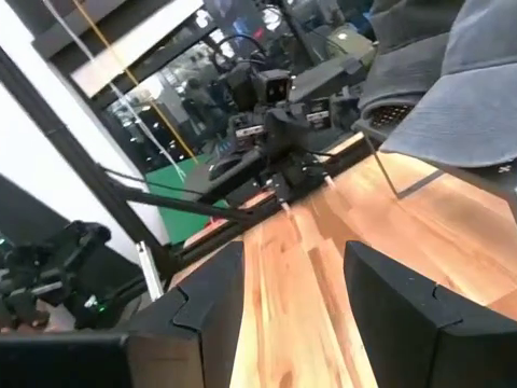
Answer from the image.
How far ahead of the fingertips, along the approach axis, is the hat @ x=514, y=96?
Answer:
11.9 cm
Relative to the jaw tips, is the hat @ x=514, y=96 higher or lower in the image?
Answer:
higher
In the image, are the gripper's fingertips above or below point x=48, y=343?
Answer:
above
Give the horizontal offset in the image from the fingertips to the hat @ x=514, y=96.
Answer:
right by 13.8 cm
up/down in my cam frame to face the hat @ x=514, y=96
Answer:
up
